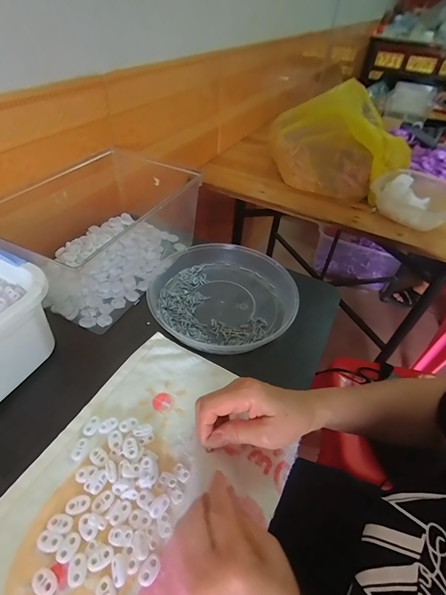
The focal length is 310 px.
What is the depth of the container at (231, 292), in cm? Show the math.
Opposite edges: (146, 299), (298, 299)
Real span ≈ 25.1 cm
Span in pixels = 298 − 146 = 152 px
Distance = focal length × real span ÷ span in pixels = 310 × 25.1 ÷ 152 = 51.2 cm
